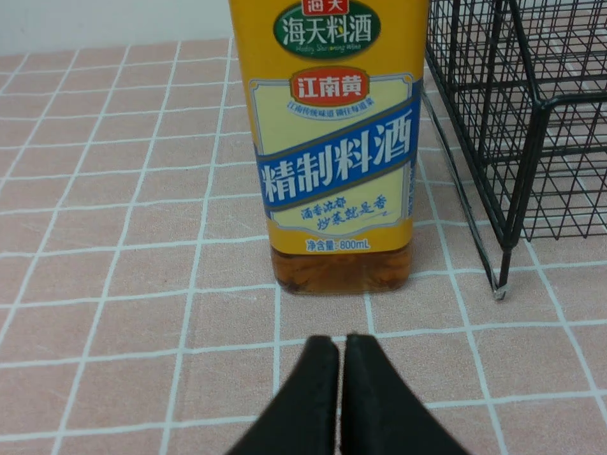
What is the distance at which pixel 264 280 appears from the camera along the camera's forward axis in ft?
1.04

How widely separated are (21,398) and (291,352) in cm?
12.6

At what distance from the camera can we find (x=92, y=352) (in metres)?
0.29

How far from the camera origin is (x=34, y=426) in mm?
264

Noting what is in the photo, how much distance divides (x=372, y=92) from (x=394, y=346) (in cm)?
12.4

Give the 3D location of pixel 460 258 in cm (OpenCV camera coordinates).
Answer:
(8.8, 1.7, 31.9)

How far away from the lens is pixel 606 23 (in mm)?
497

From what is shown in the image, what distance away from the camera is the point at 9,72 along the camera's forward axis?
0.52 metres

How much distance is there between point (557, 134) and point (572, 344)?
16.3 centimetres

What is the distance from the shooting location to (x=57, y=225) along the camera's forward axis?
14.31 inches

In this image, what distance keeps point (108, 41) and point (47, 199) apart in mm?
218

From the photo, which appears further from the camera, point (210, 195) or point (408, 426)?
point (210, 195)

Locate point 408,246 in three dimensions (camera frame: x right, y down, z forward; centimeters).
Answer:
(5.2, 1.0, 28.5)

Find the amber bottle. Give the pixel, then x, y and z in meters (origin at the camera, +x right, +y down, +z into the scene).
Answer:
[336, 157], at (0.014, -0.030, 0.248)

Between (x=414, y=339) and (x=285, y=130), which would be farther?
(x=414, y=339)

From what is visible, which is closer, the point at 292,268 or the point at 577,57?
the point at 292,268

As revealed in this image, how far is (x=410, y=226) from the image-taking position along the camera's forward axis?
276mm

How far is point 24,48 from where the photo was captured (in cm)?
54.1
